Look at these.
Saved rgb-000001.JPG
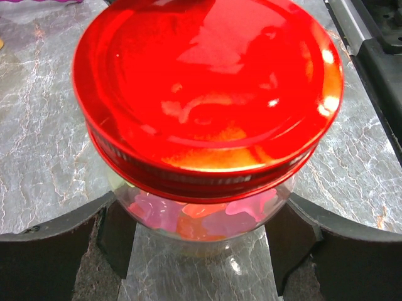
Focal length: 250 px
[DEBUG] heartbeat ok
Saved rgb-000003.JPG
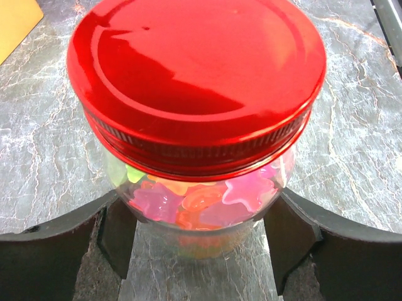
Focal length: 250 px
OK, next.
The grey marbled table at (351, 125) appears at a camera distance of 0.203 meters.
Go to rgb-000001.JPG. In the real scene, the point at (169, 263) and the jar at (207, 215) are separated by 0.098 meters, point to point.
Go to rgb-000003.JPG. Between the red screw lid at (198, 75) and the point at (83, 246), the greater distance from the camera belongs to the point at (83, 246).
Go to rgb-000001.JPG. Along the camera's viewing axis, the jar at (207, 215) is 0.077 meters out.
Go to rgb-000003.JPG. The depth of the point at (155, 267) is 0.154 meters.
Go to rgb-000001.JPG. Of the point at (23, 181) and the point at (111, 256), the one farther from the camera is the point at (23, 181).
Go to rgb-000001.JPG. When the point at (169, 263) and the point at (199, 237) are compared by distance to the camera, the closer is the point at (199, 237).
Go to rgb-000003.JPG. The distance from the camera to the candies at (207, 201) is 0.070 meters.
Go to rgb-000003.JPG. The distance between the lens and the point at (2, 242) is 0.047 meters.
